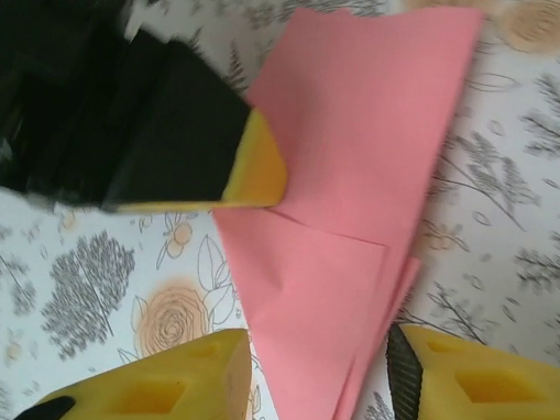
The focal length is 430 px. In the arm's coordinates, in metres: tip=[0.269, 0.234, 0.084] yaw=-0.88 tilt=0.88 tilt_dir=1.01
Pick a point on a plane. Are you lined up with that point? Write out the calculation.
Plane: pixel (347, 195)
Going straight down, the gripper lands at: (393, 348)
Offset right in the picture: about -0.012 m
Offset up in the picture: about 0.059 m
Picture right, in the arm's axes = (cos(yaw), sin(yaw)) = (cos(-0.88), sin(-0.88)) = (0.637, -0.771)
Picture up, in the arm's axes = (-sin(yaw), cos(yaw)) = (0.771, 0.637)
Move = offset right * picture right + offset up * picture up = -0.012 * (0.637, -0.771) + 0.059 * (0.771, 0.637) = (0.038, 0.047) m
New position = tip + move = (0.269, 0.234) + (0.038, 0.047) = (0.307, 0.281) m
Length of the move = sqrt(0.038^2 + 0.047^2) = 0.060 m
Lined up (within 0.02 m)? 0.060 >= 0.02, so no
